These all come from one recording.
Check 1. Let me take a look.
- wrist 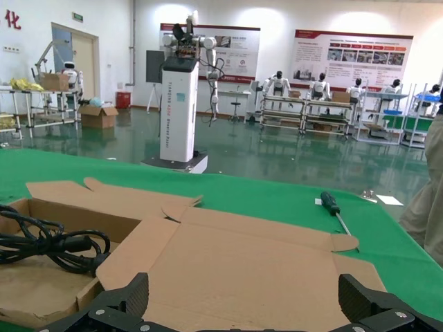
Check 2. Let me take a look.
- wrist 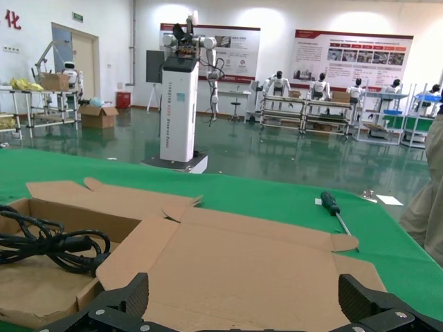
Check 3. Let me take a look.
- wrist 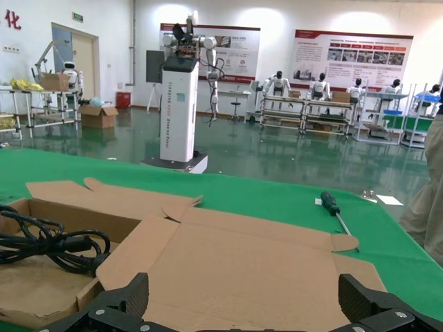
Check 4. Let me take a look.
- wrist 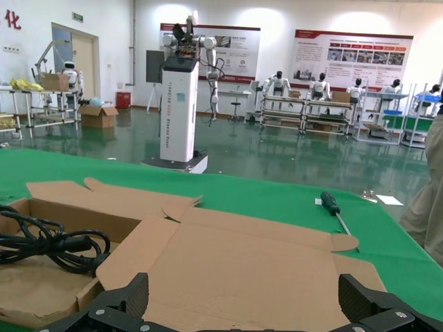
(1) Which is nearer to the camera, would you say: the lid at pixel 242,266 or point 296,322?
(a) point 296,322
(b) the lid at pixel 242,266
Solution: a
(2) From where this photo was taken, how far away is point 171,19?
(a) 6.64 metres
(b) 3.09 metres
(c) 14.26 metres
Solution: a
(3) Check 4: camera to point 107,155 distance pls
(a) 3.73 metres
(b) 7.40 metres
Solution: a
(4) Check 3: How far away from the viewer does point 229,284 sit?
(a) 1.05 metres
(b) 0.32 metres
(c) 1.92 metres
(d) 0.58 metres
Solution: b
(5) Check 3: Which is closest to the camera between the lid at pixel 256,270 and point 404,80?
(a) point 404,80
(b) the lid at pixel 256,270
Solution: b
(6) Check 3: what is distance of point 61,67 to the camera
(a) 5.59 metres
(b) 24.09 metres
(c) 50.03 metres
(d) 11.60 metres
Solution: a
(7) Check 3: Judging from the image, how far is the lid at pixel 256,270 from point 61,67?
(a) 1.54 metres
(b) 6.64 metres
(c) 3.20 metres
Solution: b
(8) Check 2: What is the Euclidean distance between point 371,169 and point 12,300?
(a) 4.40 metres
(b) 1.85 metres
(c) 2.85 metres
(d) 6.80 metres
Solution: a
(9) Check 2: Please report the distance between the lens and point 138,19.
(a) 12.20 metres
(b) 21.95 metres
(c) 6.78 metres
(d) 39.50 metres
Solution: c
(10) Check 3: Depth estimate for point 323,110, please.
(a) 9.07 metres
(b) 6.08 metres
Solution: b
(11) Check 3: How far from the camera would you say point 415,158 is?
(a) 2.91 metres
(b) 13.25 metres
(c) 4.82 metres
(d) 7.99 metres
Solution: c
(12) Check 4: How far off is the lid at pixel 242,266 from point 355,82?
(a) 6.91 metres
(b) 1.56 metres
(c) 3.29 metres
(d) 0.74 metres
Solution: a
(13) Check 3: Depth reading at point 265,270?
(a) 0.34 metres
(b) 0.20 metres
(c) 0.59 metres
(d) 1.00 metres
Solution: a
